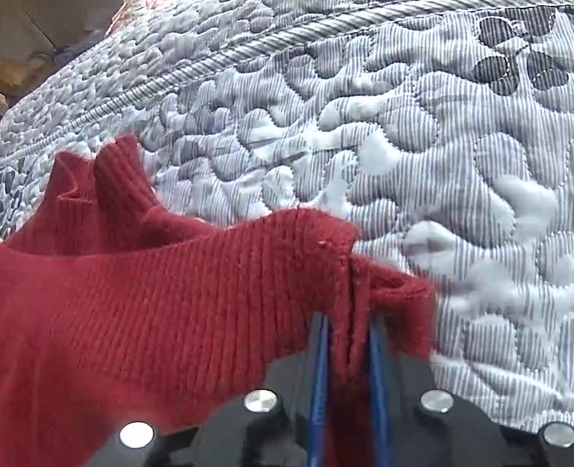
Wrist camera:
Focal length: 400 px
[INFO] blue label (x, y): not in this picture
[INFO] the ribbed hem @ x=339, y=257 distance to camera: 5 in
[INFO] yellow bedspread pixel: not in this picture
